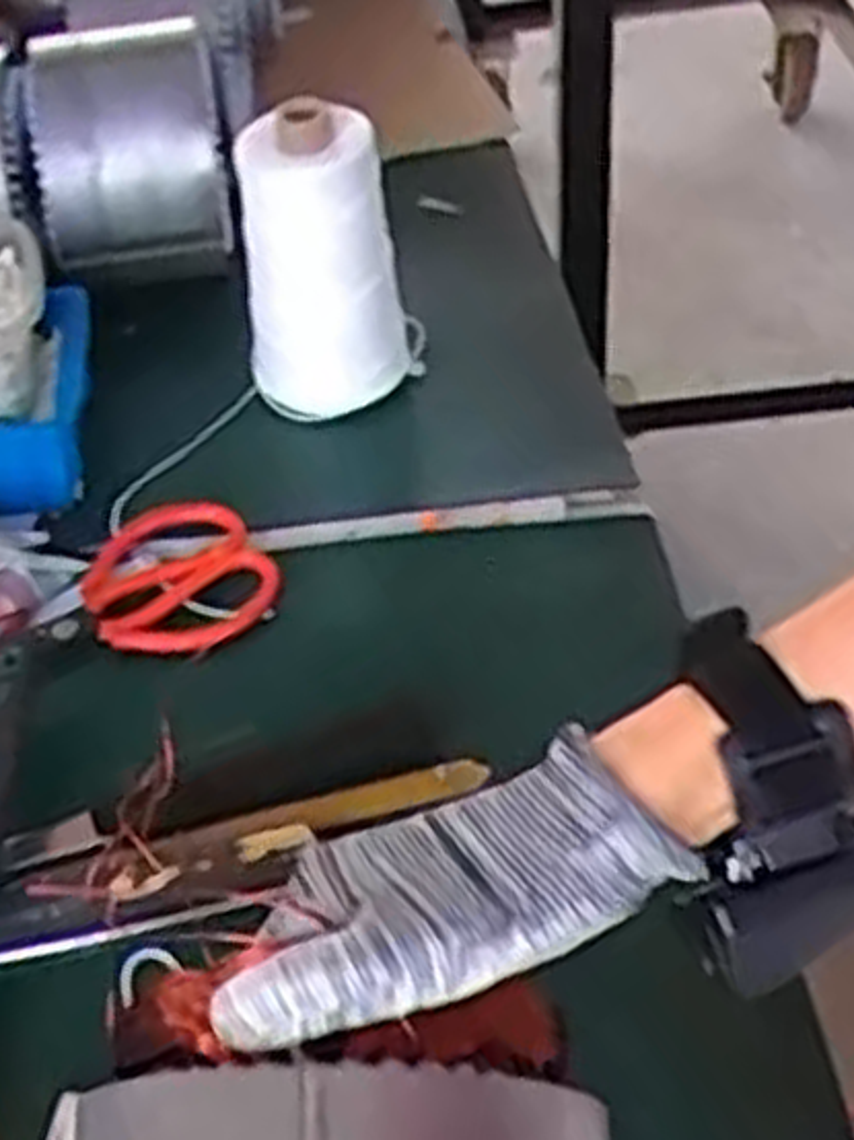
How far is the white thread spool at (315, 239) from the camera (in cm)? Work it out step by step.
Endpoints: (282, 102), (347, 415)
Physical size ≈ 17.7 cm
Size in the image = √((347 - 282)² + (415 - 102)²) = 320 px
Focal length ≈ 1560 px
Distance = focal length · physical size / size in the image = 1560 · 17.7 / 320 = 86.3 cm
